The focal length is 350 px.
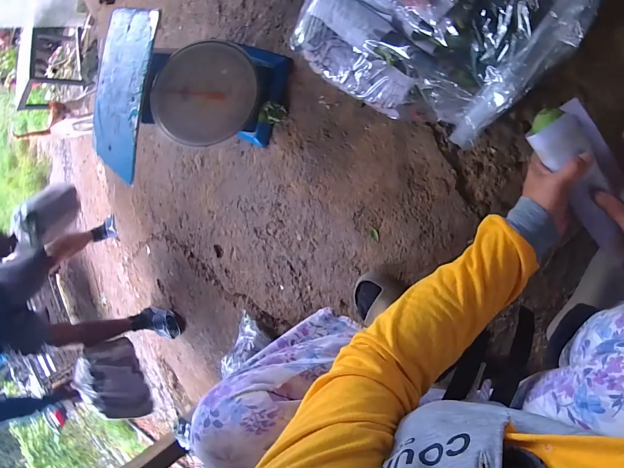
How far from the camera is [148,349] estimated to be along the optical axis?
5.923 feet

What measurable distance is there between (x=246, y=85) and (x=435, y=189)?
40.0 centimetres

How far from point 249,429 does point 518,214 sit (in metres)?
0.38

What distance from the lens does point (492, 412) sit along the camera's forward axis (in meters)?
0.20

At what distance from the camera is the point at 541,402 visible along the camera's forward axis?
246 millimetres

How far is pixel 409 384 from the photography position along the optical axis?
0.30 m

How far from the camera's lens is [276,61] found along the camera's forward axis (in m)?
0.65

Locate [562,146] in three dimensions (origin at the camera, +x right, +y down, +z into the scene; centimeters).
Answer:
(26.8, -10.7, 31.0)

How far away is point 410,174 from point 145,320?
1.13 metres

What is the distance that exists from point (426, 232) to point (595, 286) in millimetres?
291

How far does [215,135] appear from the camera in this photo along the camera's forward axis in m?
0.66

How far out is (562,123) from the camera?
0.31 m

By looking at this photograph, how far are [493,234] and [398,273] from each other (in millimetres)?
313

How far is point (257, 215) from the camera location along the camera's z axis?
79.9 cm

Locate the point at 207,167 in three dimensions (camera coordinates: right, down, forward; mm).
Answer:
(-269, -170, 861)

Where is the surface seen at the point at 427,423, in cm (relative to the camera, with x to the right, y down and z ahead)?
(7.7, 13.4, 21.4)

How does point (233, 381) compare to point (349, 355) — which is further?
point (233, 381)

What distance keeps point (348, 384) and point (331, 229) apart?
43.5 cm

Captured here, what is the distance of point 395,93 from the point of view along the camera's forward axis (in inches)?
16.28
